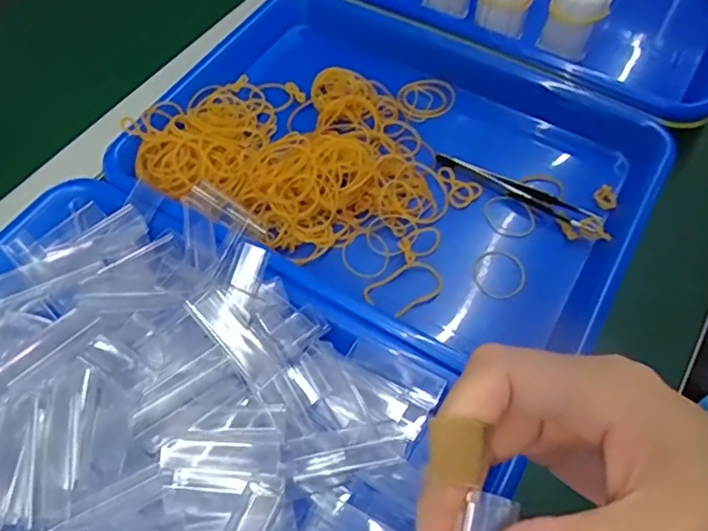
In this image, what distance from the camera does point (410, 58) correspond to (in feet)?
1.55

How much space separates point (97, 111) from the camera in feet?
3.40

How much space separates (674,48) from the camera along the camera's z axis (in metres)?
0.59

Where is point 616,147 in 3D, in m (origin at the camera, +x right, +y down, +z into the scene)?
(0.188, -0.084, 0.440)

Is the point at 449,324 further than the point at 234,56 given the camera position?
No

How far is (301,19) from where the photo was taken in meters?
0.49

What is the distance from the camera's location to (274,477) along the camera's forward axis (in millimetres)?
279

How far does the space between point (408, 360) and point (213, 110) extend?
0.24m

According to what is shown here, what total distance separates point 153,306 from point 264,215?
11.3 cm

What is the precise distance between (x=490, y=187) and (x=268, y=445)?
235 mm

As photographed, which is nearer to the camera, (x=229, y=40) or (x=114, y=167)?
(x=114, y=167)

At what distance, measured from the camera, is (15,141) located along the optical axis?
1.06m

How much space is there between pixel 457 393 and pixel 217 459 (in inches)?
5.88

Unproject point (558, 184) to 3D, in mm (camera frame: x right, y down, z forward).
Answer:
(144, -57, 428)

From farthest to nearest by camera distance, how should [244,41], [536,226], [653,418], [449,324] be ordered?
[244,41], [536,226], [449,324], [653,418]

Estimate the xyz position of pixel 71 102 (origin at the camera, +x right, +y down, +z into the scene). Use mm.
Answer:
(-517, -297, 1063)

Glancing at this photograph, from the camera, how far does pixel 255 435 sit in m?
0.28

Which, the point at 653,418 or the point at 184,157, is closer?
the point at 653,418

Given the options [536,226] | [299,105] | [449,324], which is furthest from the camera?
[299,105]

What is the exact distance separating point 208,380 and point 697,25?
0.57 m

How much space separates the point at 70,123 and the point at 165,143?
0.78 meters

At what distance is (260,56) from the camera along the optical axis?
0.51 meters

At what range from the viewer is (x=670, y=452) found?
0.18 m
